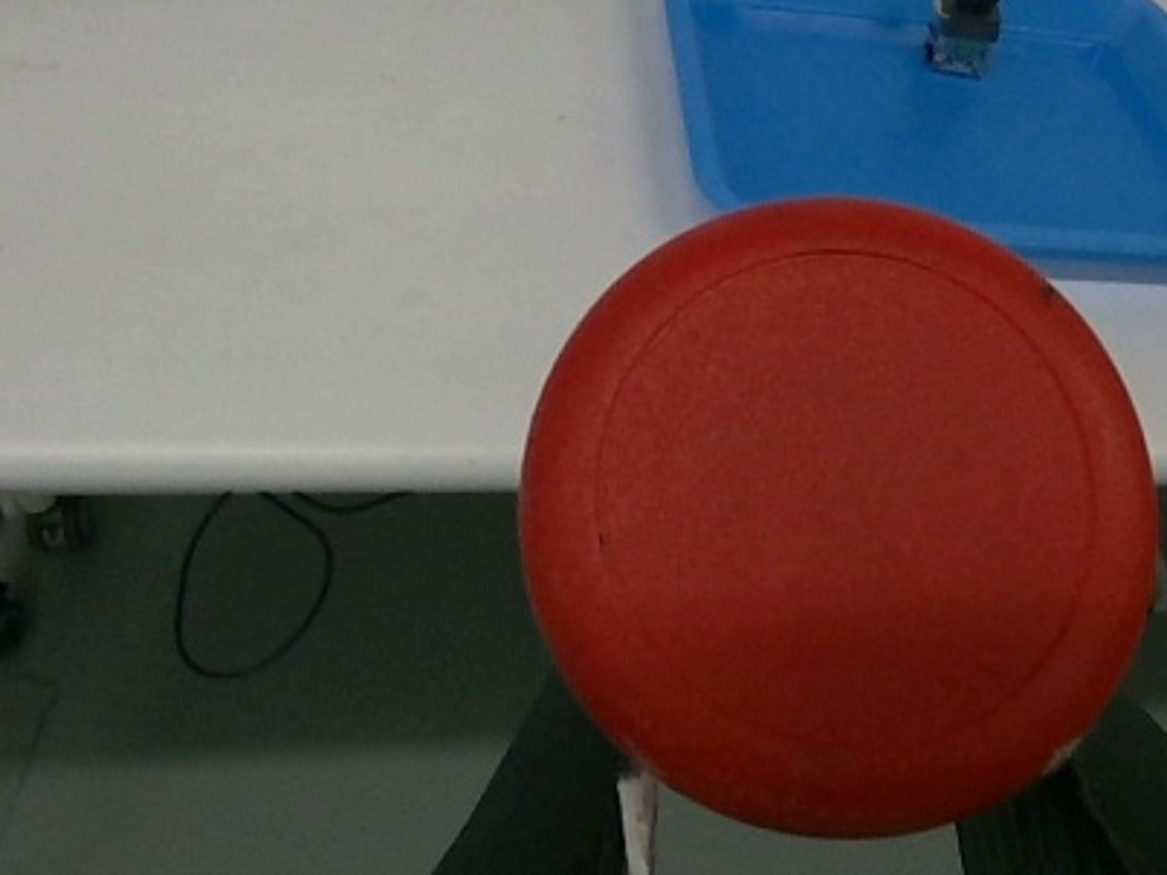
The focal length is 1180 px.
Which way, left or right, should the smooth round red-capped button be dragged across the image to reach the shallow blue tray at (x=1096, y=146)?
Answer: Right.
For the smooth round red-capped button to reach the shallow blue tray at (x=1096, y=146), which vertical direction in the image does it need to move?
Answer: Up.
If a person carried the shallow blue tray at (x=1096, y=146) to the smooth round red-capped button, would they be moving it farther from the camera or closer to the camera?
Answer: Closer.
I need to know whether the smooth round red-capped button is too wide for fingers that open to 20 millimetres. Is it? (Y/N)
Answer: Y.
